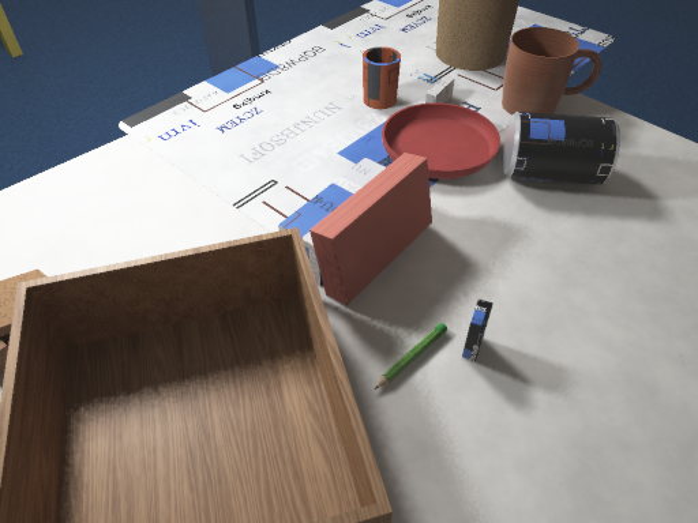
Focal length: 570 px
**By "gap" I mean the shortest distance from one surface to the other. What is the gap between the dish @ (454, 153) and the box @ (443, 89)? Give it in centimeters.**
1.0 cm

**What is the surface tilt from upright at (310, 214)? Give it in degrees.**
90 degrees

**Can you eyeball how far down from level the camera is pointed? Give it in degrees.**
47 degrees

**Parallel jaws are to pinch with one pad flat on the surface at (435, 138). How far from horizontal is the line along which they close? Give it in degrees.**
90 degrees

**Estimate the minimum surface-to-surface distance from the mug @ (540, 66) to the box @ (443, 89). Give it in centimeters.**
6.4 cm

